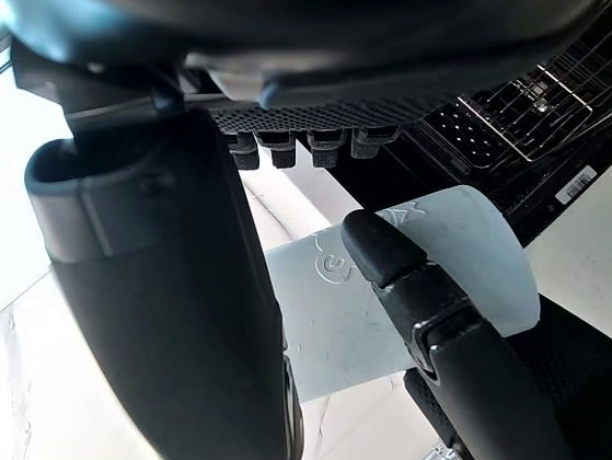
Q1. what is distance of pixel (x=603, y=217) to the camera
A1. 389 mm

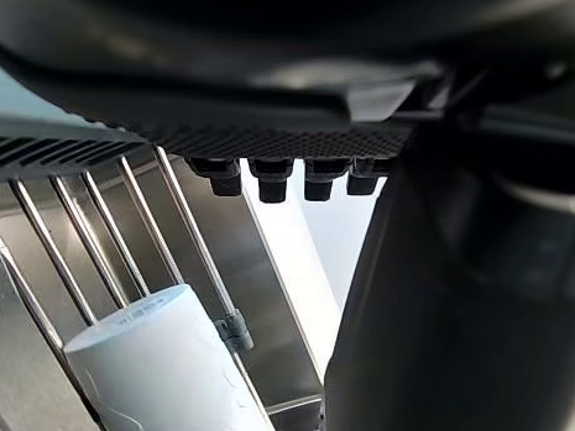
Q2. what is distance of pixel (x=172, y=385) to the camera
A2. 179 mm

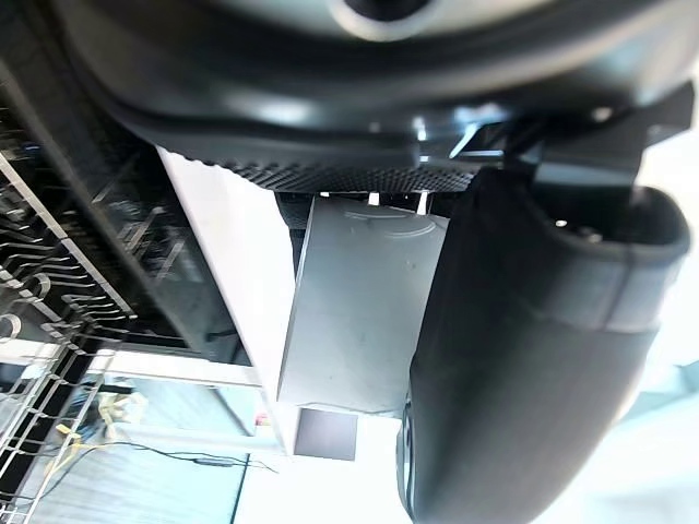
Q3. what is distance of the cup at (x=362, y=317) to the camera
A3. 96 mm

